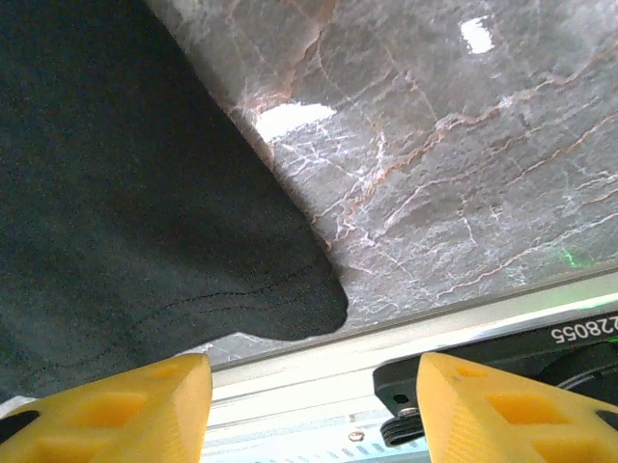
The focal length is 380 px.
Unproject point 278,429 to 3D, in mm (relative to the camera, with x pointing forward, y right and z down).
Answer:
(226, -21, 122)

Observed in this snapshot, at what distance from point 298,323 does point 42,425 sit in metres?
0.08

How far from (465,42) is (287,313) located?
9.6 centimetres

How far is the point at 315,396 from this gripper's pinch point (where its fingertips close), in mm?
116

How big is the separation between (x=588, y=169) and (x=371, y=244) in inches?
2.38

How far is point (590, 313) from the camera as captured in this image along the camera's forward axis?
0.14 metres

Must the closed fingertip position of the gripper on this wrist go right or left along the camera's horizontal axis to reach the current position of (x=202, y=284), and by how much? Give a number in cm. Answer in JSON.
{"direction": "left", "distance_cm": 3.6}

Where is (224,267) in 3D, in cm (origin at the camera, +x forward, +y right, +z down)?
(11.7, -2.7, 1.2)

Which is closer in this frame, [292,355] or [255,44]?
[255,44]

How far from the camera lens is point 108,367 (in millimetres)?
158

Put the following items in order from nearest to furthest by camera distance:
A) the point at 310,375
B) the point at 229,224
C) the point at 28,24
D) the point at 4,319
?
the point at 28,24 < the point at 229,224 < the point at 4,319 < the point at 310,375

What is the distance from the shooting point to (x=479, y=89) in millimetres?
82

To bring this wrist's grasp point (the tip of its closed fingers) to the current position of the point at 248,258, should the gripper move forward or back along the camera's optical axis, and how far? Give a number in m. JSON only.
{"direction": "forward", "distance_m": 0.022}

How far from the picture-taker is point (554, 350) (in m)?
0.15

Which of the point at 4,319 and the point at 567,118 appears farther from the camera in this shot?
the point at 4,319

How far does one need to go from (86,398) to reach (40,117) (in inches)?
2.47

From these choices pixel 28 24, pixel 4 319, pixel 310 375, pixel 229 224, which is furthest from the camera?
pixel 310 375

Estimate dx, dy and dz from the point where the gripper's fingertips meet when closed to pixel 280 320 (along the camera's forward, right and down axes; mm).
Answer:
(40, -12, -2)

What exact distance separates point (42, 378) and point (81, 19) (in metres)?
0.16

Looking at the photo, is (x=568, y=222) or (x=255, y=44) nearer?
(x=255, y=44)

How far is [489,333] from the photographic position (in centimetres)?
15.5

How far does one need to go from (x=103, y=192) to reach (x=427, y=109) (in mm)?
85

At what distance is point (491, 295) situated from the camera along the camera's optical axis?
137 mm

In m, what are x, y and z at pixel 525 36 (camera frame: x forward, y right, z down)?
(0.075, 0.043, -0.038)

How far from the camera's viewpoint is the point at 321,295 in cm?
12.6

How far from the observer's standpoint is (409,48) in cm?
7.6

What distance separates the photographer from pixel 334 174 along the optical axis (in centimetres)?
9.8
